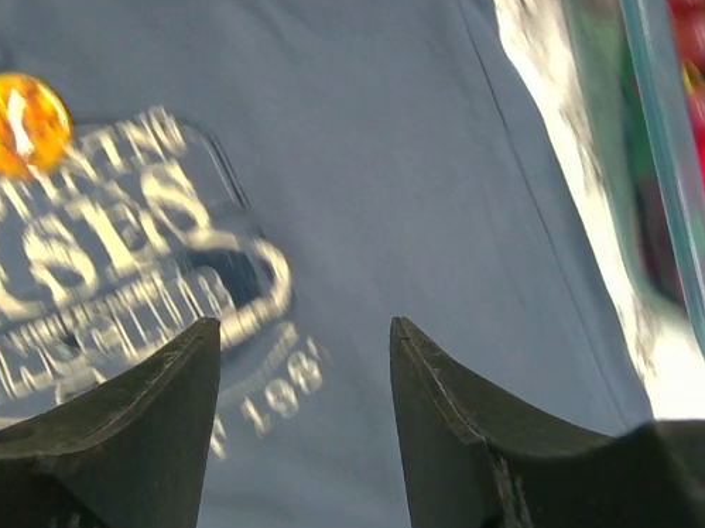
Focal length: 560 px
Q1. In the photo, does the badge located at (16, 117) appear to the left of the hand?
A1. Yes

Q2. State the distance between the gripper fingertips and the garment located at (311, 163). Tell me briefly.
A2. Close to 13.2 cm.

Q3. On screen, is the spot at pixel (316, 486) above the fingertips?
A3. No.

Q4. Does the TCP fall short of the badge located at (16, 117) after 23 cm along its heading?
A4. No

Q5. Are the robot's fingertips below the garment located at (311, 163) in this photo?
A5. Yes.

